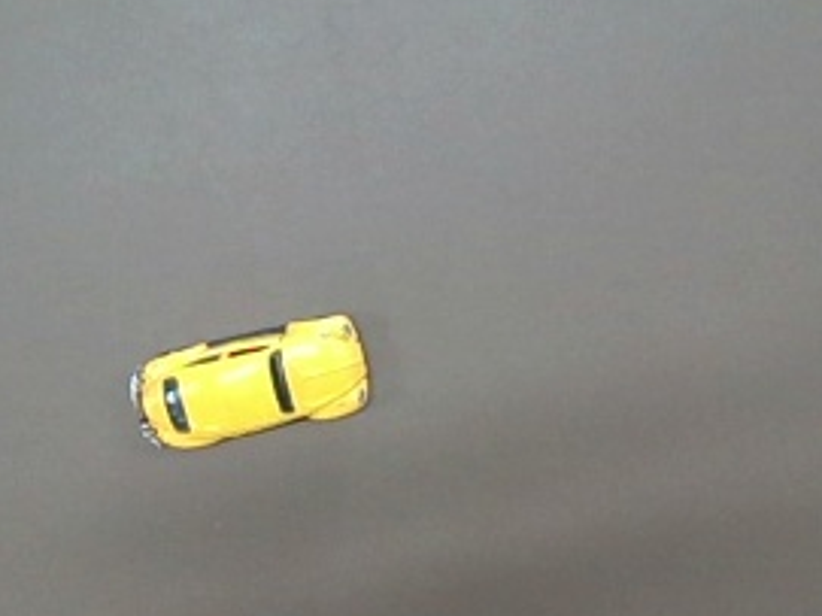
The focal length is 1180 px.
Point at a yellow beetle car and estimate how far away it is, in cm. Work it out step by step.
Position in the image: (201, 396)
Edge pixels: (136, 407), (365, 359)
Size in the image = sqrt((365 - 136)^2 + (407 - 359)^2) = 234 px
True size: about 10.9 cm
Depth = focal length * true size / size in the image = 1180 * 10.9 / 234 = 55.0 cm
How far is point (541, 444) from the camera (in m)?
0.572
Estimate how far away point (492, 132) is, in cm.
54.7
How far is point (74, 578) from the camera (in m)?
0.581
